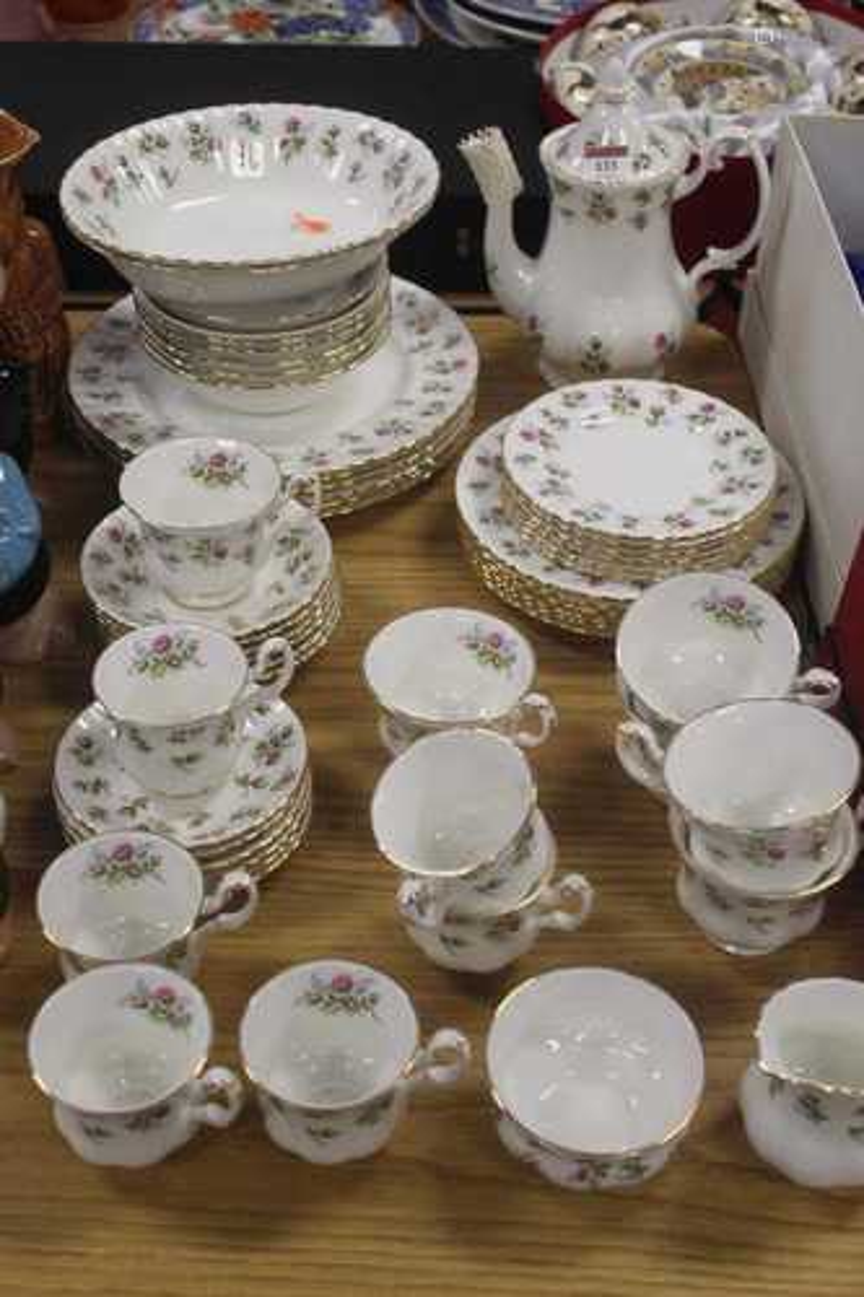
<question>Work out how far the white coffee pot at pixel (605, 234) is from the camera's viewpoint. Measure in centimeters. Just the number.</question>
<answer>158.1</answer>
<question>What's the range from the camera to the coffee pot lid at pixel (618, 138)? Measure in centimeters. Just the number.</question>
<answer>155.6</answer>
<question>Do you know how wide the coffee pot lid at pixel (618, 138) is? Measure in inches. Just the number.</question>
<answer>3.3</answer>
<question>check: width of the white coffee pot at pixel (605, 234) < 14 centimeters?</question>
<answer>no</answer>
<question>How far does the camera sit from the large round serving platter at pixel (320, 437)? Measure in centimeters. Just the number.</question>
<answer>159.3</answer>
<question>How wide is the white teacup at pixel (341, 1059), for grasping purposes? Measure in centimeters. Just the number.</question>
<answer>10.4</answer>
